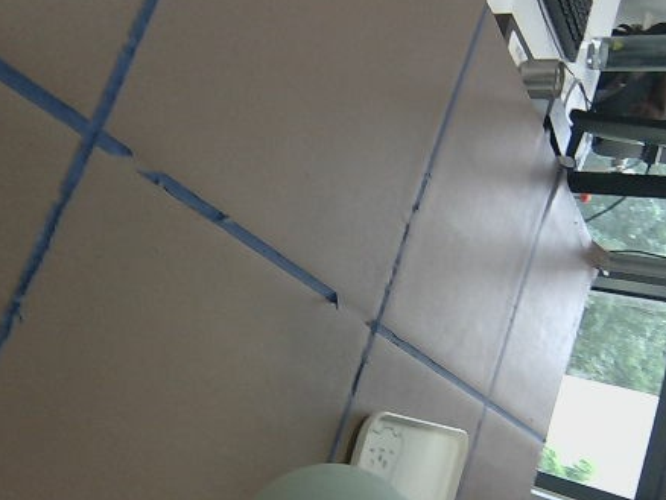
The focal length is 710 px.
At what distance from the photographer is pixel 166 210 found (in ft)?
1.526

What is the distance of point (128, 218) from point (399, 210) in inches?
13.86

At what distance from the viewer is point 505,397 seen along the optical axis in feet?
3.665

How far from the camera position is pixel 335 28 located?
596 millimetres

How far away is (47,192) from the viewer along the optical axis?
390 millimetres

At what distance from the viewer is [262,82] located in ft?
1.734

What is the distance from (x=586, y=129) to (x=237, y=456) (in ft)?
2.655

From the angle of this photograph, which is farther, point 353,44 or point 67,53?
point 353,44

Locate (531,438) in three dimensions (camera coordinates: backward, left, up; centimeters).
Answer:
(-127.7, -35.9, -34.2)

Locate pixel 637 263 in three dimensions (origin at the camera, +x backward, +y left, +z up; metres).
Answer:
(-1.388, -0.590, -0.027)

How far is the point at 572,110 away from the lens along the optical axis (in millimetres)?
1088

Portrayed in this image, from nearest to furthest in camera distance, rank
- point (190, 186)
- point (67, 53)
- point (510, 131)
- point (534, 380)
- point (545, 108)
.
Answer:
point (67, 53), point (190, 186), point (510, 131), point (545, 108), point (534, 380)

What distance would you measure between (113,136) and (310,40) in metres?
0.212

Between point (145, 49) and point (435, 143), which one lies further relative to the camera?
point (435, 143)

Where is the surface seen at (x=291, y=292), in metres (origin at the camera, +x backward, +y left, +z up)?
(-0.593, 0.035, -0.036)

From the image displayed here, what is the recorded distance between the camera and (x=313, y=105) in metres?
0.585

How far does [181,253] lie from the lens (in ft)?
1.582

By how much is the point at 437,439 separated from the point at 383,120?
44.0cm

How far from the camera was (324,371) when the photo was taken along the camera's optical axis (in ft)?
2.147

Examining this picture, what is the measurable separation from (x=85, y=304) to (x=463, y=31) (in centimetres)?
54.8

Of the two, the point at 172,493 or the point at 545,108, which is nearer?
the point at 172,493

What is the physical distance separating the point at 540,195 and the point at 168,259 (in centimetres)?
77.3

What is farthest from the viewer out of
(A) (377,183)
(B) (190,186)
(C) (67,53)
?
(A) (377,183)
